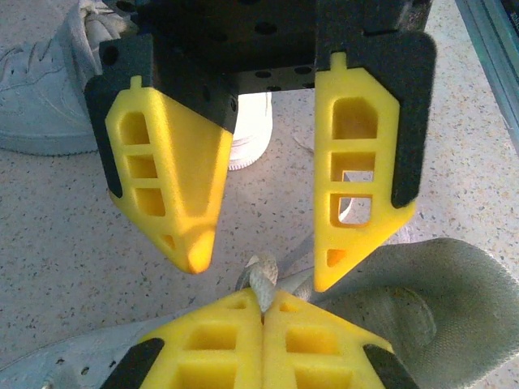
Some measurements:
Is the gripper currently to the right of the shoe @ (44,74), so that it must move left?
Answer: Yep.
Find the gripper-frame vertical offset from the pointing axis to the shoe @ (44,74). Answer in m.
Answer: The gripper should go 0.048m up.
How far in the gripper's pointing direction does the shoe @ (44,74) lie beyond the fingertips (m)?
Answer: 0.163m more.
